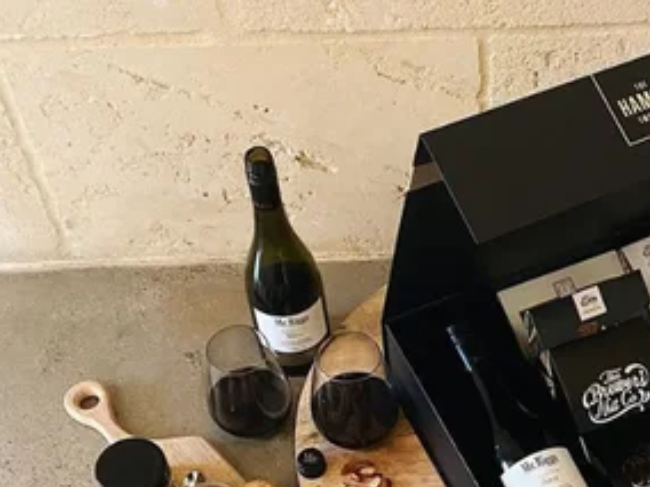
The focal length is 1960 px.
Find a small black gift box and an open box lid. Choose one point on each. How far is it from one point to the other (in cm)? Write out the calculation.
Small black gift box: at (600, 353), depth ≈ 208.2 cm
Open box lid: at (639, 120), depth ≈ 185.3 cm
Difference in the image plane ≈ 21.0 cm
Depth difference = 208.2 - 185.3 = 22.9 cm
Straight-line distance = sqrt(difference in the image plane^2 + depth difference^2) = sqrt(21.0^2 + 22.9^2) = 31.1 cm
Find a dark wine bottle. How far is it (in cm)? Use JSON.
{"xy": [532, 460], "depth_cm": 204.4}
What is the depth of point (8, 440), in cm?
228.6
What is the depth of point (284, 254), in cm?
225.9
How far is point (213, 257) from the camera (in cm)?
243.2
